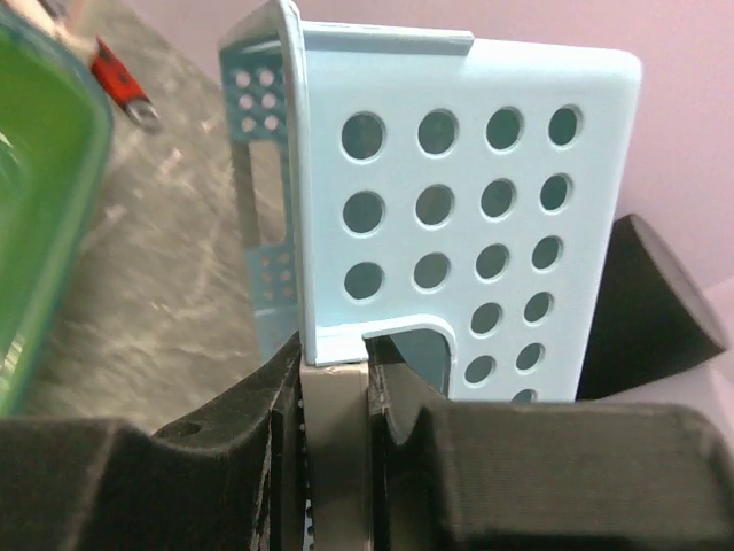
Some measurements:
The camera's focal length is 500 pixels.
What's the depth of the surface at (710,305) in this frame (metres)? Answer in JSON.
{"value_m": 0.647}
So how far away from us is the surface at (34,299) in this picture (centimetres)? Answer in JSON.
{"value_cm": 25.6}
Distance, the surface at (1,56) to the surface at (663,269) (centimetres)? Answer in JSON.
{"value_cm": 61.6}
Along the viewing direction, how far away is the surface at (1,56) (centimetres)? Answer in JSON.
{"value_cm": 34.3}
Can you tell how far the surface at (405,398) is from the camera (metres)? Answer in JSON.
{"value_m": 0.088}
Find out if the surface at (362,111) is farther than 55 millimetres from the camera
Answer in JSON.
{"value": true}
